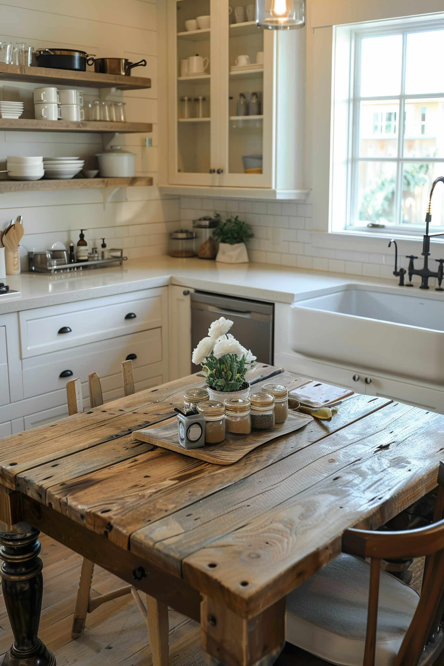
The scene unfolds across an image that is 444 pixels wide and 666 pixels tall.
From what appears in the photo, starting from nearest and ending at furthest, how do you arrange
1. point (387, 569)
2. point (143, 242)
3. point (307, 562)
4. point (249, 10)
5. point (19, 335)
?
point (307, 562)
point (387, 569)
point (19, 335)
point (249, 10)
point (143, 242)

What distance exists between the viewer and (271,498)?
1.49 meters

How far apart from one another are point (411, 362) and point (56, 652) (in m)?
1.78

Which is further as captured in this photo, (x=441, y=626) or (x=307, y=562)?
(x=441, y=626)

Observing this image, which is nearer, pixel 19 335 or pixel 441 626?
pixel 441 626

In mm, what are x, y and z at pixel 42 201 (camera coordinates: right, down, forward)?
(-1056, -773, 3773)

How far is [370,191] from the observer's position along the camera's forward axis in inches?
149

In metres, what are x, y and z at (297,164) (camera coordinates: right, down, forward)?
(0.45, -1.00, 3.79)

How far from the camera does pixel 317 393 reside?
2.20m

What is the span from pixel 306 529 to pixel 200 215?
136 inches

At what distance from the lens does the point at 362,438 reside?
1847mm

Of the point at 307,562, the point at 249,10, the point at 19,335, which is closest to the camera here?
the point at 307,562

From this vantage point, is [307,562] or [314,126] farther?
[314,126]

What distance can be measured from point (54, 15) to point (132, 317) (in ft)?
5.85

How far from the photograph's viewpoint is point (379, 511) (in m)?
1.45

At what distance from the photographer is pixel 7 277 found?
11.7ft

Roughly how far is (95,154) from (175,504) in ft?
10.0

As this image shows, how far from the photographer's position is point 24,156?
355 cm

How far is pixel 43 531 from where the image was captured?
169cm

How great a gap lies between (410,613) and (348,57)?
3.12 m

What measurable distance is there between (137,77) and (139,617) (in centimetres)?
299

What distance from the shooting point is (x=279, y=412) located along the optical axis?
192 centimetres

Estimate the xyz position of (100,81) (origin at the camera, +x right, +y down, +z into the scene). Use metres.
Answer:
(-0.68, -1.41, 3.60)
